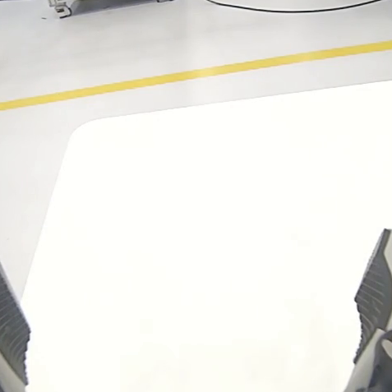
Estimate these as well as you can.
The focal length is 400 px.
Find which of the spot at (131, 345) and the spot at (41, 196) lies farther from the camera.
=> Looking at the spot at (131, 345) and the spot at (41, 196), the one further back is the spot at (41, 196).
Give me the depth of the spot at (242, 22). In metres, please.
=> Looking through the camera, the spot at (242, 22) is about 2.47 m away.
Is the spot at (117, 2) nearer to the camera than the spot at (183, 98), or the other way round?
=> Of the spot at (183, 98) and the spot at (117, 2), the shallower in depth is the spot at (183, 98).
